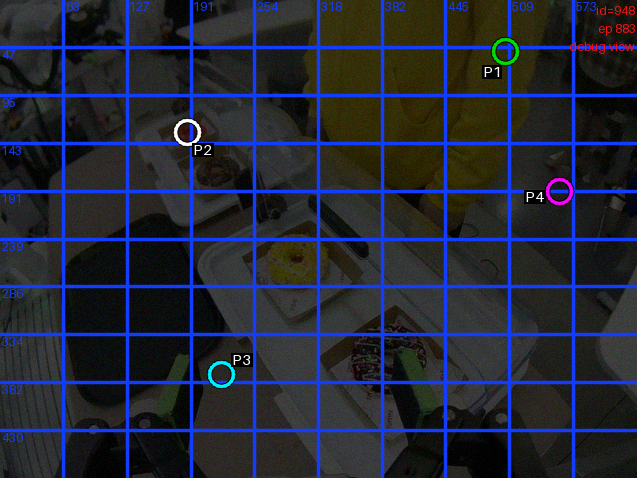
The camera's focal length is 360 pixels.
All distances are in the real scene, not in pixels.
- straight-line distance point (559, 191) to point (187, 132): 213.6 cm
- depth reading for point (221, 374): 45.8 cm
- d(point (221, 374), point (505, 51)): 58.5 cm
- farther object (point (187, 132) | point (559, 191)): point (559, 191)
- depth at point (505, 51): 39.3 cm
